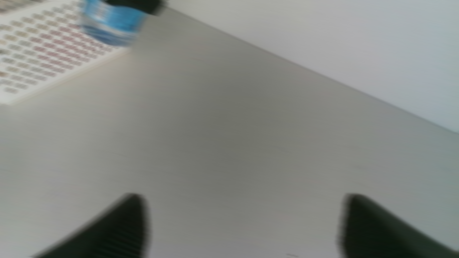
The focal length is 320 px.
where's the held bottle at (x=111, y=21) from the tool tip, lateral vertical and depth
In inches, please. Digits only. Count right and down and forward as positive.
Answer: (-5.4, -2.3, 10.8)
